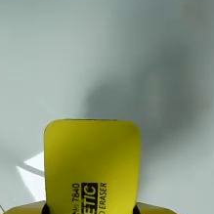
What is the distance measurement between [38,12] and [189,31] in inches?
5.72

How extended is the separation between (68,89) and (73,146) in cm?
8.7

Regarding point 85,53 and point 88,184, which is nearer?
point 88,184

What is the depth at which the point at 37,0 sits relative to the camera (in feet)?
0.567

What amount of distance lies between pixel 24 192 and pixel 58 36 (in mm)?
150

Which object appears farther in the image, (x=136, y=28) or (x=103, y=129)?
(x=136, y=28)

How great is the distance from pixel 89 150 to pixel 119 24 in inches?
4.97

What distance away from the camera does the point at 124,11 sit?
17.6 cm

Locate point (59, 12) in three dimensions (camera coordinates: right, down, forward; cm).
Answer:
(-4.3, -8.9, 17.4)

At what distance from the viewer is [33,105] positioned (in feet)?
0.569

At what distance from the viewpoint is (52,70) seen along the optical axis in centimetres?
17.4

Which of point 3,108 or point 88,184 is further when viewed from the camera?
point 3,108

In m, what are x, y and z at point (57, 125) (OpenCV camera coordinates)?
(-0.024, 0.009, 0.096)

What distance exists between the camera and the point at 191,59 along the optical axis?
179 millimetres

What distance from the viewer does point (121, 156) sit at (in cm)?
9.8

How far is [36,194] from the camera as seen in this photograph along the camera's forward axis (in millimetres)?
174

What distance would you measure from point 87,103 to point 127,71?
4.4 centimetres

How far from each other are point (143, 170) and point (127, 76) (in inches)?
3.32

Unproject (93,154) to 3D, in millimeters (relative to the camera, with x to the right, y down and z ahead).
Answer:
(-6, 23, 97)

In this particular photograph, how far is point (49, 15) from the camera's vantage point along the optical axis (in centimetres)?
17.3

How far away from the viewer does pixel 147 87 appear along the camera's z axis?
0.177 meters
